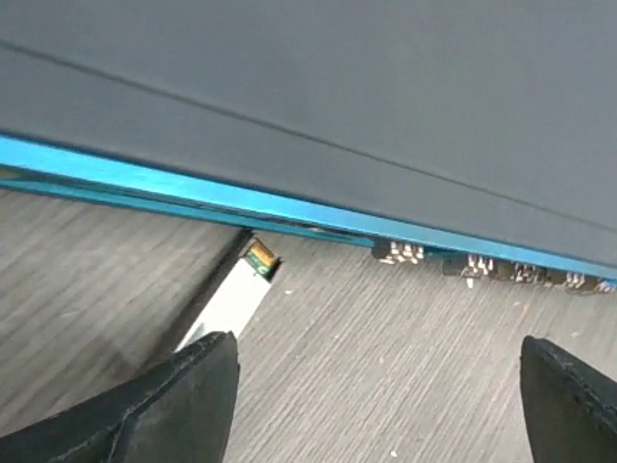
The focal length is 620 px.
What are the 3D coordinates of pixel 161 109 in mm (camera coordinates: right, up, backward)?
(-29, 24, -132)

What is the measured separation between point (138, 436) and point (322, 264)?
0.12 m

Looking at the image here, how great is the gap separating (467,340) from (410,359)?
0.04 meters

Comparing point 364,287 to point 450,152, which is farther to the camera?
point 364,287

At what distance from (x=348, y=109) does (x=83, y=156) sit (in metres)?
0.07

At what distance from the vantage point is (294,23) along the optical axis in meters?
0.15

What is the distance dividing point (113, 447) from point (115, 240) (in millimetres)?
91

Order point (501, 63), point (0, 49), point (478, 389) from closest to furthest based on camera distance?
point (0, 49), point (501, 63), point (478, 389)

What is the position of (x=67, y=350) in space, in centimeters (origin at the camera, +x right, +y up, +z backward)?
(-5.9, -3.0, -15.9)

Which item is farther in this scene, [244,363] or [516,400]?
[516,400]

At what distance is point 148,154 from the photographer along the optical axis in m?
0.13

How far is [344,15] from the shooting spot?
16.6 cm

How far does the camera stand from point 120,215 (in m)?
0.17

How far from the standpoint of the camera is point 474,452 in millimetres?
256

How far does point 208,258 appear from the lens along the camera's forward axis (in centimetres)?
18.5

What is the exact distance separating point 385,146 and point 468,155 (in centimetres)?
3.8

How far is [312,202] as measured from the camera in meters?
0.15

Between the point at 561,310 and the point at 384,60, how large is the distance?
0.20 m

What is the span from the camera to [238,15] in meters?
0.14

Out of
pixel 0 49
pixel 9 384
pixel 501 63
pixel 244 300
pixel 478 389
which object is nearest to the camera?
pixel 0 49

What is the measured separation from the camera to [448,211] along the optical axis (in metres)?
0.19

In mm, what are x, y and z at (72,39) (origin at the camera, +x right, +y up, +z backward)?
(-43, 35, -122)

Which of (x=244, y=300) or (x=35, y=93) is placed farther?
(x=244, y=300)
